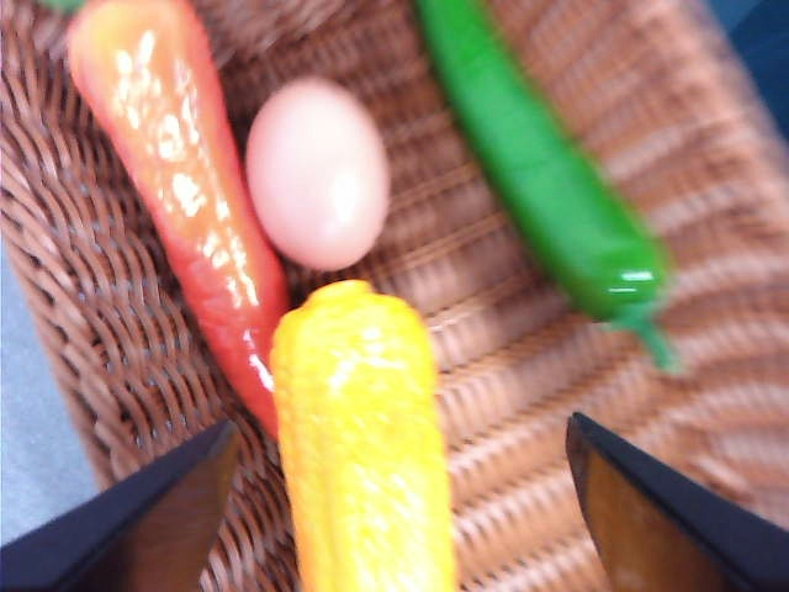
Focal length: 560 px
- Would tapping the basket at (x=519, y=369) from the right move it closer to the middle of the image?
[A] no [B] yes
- B
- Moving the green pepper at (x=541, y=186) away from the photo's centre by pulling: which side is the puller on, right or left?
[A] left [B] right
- B
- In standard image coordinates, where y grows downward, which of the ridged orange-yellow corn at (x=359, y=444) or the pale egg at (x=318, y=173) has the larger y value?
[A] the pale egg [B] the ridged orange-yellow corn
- B
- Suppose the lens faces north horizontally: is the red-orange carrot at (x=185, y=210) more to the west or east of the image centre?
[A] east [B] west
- B
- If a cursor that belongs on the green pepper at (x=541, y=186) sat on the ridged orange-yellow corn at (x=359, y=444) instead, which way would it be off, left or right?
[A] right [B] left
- B
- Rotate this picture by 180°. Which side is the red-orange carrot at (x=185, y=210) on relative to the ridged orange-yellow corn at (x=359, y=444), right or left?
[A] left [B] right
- B
